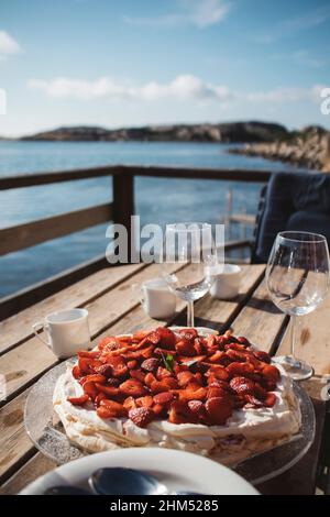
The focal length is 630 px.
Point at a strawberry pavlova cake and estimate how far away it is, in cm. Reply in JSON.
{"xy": [178, 395], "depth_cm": 72.9}
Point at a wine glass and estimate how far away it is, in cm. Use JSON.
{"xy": [188, 262], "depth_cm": 94.1}
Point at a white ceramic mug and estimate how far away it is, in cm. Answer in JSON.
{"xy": [65, 331], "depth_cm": 100.5}
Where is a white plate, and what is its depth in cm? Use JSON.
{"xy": [155, 465], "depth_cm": 62.2}
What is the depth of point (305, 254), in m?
0.919
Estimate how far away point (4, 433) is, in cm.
80.7
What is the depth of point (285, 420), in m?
0.721
